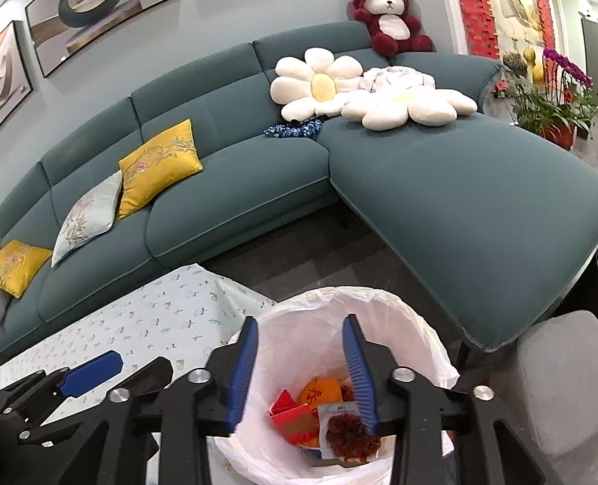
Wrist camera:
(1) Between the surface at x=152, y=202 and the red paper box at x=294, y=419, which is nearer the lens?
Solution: red paper box at x=294, y=419
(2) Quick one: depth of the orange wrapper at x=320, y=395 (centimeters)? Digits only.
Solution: 40.3
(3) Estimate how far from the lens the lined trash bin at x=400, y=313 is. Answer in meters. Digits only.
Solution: 0.303
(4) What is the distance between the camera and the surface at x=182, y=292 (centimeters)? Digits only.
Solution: 46.5
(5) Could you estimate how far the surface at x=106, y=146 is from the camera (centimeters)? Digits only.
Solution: 117.5
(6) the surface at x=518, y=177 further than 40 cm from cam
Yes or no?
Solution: yes
